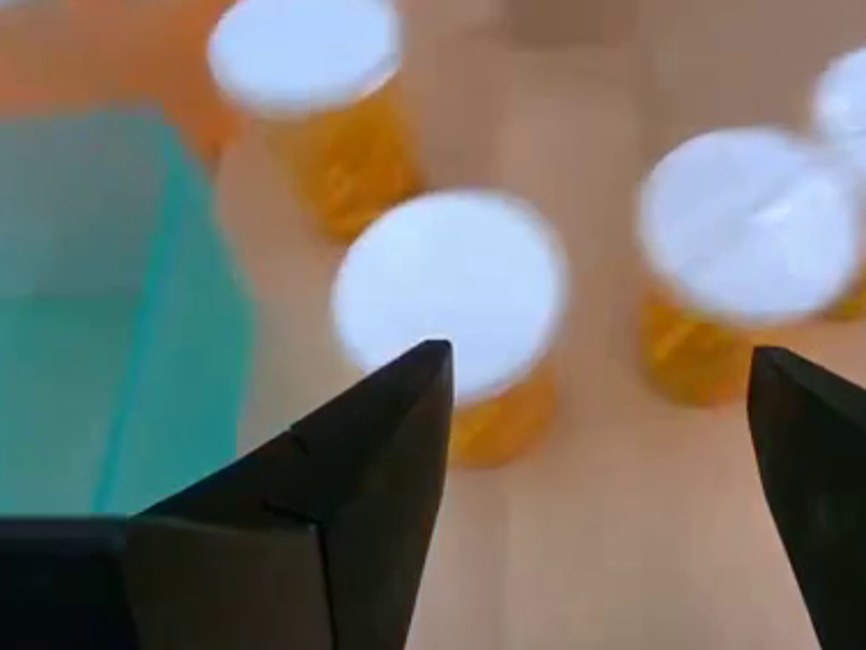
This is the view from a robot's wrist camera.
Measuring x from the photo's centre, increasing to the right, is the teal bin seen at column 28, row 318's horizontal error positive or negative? negative
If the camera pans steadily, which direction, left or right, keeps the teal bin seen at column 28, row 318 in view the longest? left
